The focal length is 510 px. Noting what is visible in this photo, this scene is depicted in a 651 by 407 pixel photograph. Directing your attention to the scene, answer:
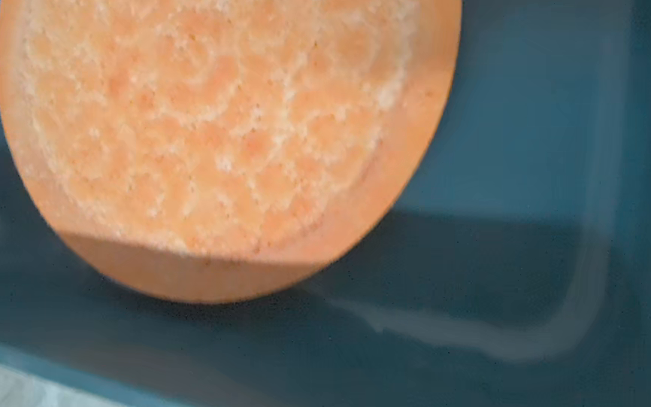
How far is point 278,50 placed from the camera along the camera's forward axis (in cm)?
19.6

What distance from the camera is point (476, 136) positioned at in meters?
0.202

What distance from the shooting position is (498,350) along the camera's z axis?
202 millimetres

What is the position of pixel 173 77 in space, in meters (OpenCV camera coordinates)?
(-0.065, -0.051, 0.215)

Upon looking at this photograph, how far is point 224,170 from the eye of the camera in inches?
8.25

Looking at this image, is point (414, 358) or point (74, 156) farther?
point (74, 156)

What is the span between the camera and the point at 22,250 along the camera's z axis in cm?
28.4

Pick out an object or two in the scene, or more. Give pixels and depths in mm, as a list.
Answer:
- orange coaster (225,22): 204 mm

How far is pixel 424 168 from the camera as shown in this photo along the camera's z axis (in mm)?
212

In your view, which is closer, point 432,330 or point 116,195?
point 432,330

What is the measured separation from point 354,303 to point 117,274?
0.106 metres

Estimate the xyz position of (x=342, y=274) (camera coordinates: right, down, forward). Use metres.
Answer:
(0.008, 0.028, 0.229)

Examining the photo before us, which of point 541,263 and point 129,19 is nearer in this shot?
point 541,263

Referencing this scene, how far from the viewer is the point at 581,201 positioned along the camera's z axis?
0.622 feet

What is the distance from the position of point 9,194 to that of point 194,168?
0.462 ft

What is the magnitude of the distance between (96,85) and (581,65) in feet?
0.686

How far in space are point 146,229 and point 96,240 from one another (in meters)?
0.029

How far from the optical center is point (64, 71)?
9.47 inches
